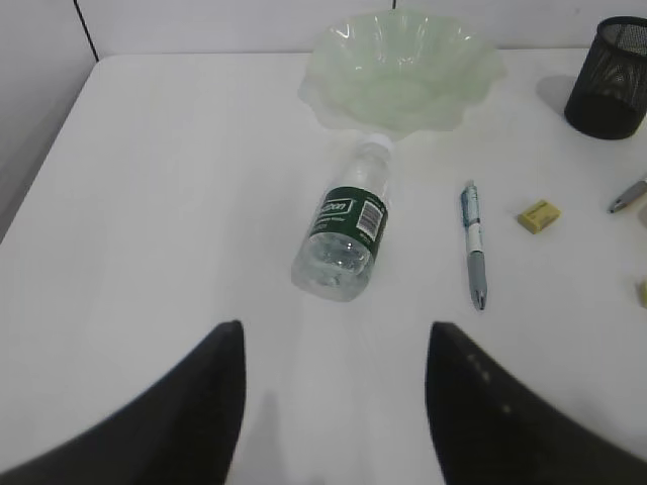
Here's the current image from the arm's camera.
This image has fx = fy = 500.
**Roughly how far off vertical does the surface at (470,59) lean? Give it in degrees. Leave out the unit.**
42

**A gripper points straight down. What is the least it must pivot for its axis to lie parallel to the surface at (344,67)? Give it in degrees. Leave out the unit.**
46

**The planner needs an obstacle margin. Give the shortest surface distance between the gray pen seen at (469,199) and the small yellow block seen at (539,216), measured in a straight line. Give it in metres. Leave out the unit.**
0.04

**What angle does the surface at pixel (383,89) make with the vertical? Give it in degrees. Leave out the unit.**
89

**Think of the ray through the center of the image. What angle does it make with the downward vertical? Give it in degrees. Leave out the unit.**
40

